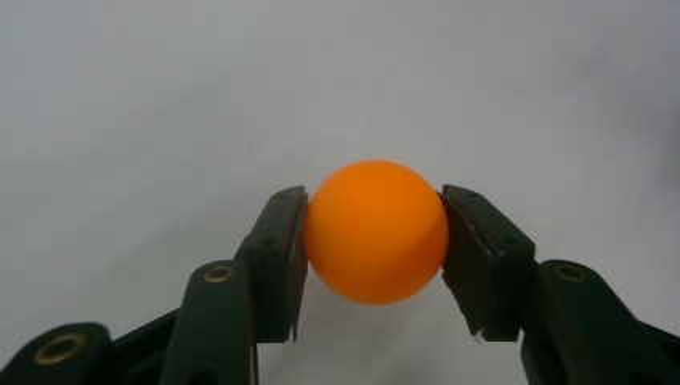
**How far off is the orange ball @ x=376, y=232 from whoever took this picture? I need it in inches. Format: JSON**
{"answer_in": 2.8}

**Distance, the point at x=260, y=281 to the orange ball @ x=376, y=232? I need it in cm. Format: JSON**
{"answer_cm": 2.5}

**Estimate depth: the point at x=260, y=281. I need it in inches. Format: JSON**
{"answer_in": 2.8}

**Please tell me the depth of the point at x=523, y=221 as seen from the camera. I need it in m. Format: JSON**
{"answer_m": 0.177}

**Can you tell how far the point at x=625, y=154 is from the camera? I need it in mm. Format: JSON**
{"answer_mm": 218}

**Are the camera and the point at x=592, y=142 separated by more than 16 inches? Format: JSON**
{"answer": false}

